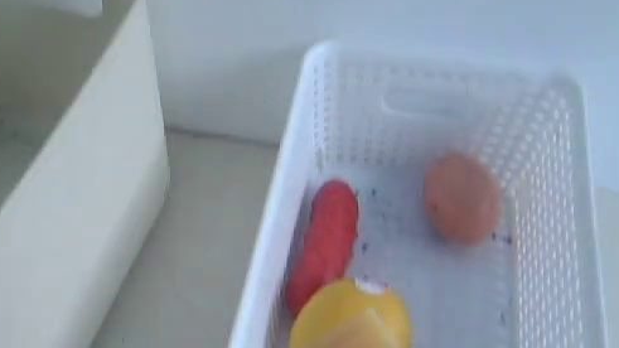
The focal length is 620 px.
Moving sideways, through which edge could the egg @ (460, 197) leave the frame after the shorter trip: left or right?
right

To push the basket @ (435, 269) off the farther of the photo's left and right edges, which side of it do I poke, right or left?
right

If a crop mistakenly cut the part of the basket @ (435, 269) out of the photo, which half was kept, right or left?
left

With sorted(objs, key=lambda o: -o.x), would the egg @ (460, 197) appear after or before a detection at the image's centre column?
before

